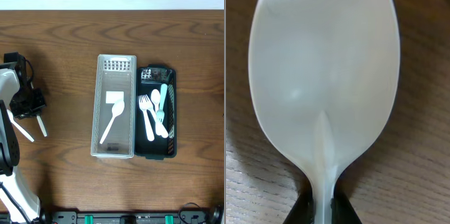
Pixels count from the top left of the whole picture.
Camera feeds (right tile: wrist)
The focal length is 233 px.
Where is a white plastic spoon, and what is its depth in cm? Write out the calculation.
Pixel: (325, 79)
Endpoints: (259, 122), (386, 122)
Size in pixels = 386 - 259 = 127 px
True size ≈ 4.0 cm
Depth = focal length × true size / size in pixels = 233 × 4.0 / 127 = 7.3 cm
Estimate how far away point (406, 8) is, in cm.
6.1
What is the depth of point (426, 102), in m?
0.07
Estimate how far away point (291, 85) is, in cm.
6.8
